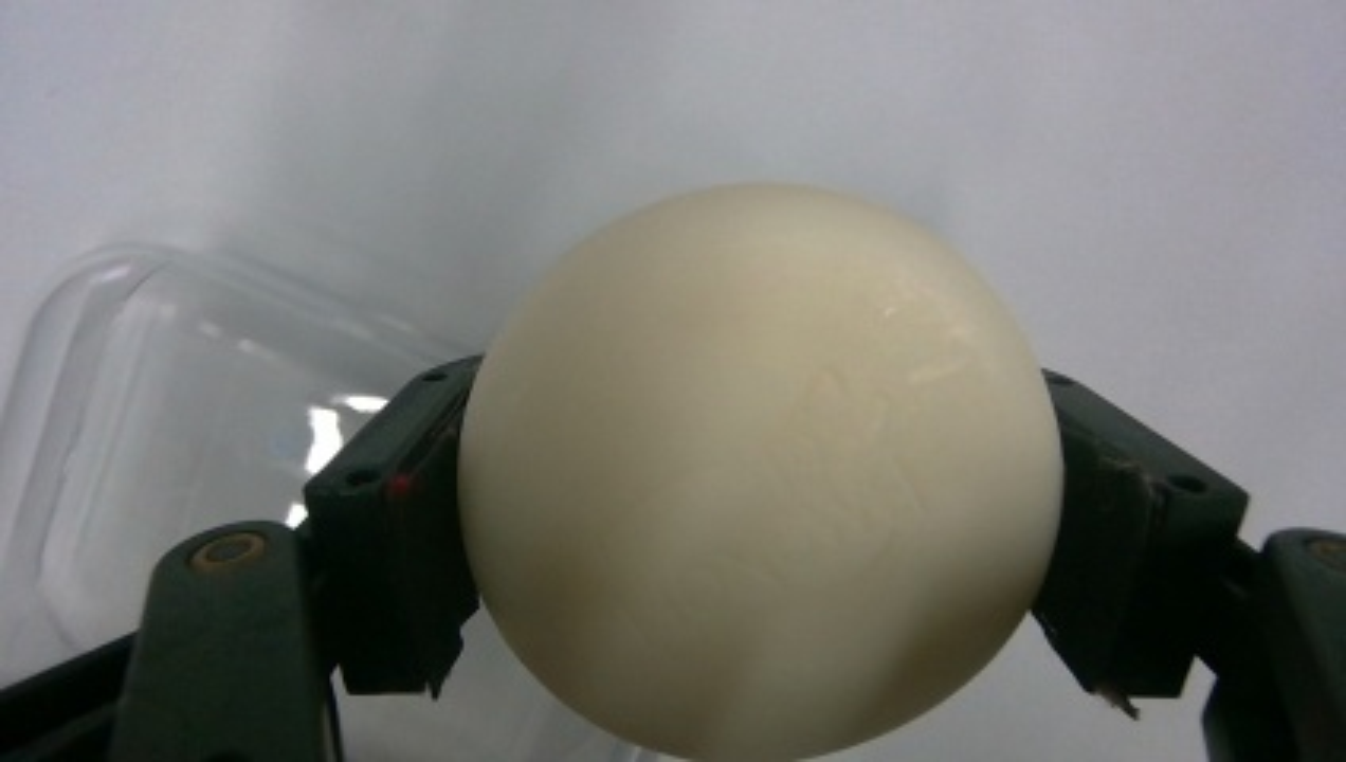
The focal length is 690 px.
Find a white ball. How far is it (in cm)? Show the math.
Location: (760, 468)
Edges: (461, 471), (1061, 471)
Apparent span = 1061 − 461 = 600 px
True span ≈ 6.4 cm
Depth = focal length × true span / apparent span = 690 × 6.4 / 600 = 7.4 cm
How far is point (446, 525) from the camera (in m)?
0.077
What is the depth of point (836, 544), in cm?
6.8
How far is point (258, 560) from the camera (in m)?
0.065
